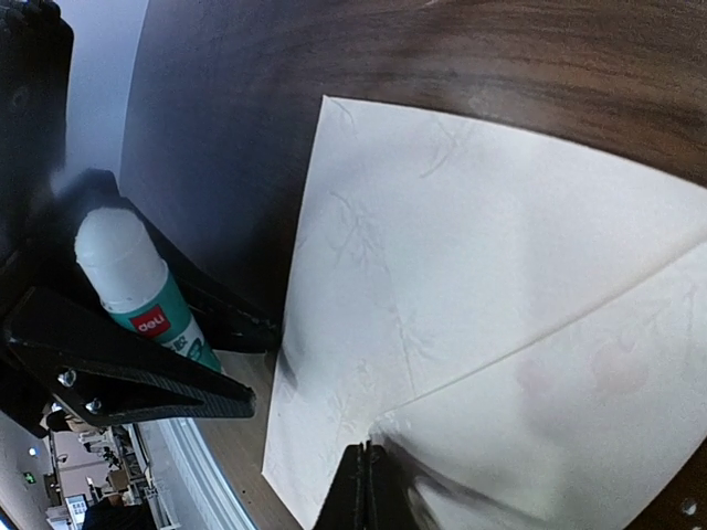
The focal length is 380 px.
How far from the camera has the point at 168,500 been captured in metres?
0.470

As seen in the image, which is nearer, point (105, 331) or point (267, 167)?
point (105, 331)

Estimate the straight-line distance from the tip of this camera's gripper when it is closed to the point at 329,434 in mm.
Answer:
20

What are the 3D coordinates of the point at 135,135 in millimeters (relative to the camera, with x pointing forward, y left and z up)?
(372, 264, 151)

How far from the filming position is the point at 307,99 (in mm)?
107

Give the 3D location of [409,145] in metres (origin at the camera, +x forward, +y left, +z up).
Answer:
(0.080, -0.011, 0.026)

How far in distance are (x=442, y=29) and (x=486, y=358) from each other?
7.0 centimetres

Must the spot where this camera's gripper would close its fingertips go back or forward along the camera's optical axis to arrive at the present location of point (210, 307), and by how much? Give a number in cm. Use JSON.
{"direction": "forward", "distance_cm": 2.3}

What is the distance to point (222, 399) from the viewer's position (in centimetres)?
10.0

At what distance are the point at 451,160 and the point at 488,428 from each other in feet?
0.179

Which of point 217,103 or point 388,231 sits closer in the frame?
point 388,231

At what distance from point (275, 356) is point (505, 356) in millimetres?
89

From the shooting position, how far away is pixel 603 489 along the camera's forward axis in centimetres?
4.8

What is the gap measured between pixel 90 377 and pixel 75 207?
0.199 feet

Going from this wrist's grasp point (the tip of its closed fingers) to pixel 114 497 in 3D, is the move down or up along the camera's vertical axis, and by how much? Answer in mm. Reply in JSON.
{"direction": "down", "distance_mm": 1955}

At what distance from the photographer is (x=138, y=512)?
1.926 metres

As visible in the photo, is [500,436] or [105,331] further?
[105,331]

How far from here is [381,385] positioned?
3.57 inches

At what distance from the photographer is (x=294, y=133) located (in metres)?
0.113

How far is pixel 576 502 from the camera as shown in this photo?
5.2 centimetres

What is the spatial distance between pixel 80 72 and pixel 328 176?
0.568m

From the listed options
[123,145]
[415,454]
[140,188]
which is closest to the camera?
[415,454]

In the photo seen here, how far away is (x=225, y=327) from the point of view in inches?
4.69

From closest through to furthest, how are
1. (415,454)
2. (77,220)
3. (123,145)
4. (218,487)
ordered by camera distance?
(415,454) < (77,220) < (218,487) < (123,145)

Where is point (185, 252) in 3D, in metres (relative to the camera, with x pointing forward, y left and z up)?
(0.212, 0.106, 0.006)

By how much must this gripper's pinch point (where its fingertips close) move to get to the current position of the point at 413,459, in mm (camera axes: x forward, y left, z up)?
(-9, -12, 6)
